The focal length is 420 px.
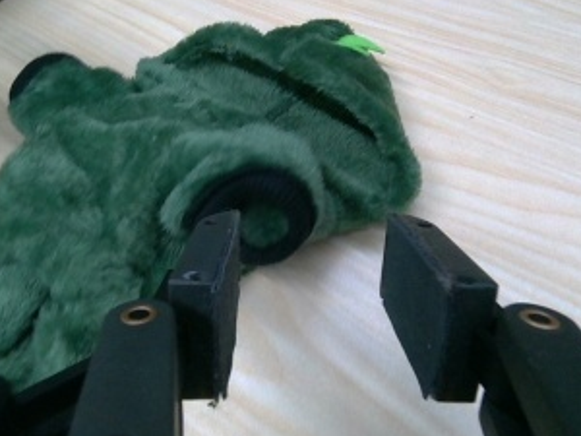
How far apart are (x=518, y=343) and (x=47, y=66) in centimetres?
21.2

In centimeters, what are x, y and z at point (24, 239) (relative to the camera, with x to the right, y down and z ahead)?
(-9.2, 0.7, 14.1)

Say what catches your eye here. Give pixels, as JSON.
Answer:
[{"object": "small bright green tag", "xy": [359, 45]}]

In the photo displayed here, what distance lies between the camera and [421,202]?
187mm

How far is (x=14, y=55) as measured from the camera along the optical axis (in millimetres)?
266

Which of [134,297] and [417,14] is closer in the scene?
[134,297]

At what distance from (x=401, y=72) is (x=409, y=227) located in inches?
6.37

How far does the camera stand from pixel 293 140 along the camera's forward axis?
143 millimetres

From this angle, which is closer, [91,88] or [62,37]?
[91,88]

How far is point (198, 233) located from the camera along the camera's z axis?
0.088 meters

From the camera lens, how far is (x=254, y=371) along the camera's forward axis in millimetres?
157

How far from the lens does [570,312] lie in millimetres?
159

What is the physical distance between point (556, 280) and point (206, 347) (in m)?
0.150

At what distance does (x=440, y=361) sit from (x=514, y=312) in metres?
0.015

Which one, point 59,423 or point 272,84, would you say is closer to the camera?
point 59,423

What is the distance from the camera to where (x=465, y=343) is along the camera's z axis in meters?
0.073

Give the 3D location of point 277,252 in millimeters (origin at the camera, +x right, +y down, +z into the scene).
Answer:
(-5, 12, 146)

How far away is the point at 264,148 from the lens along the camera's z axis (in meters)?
0.131
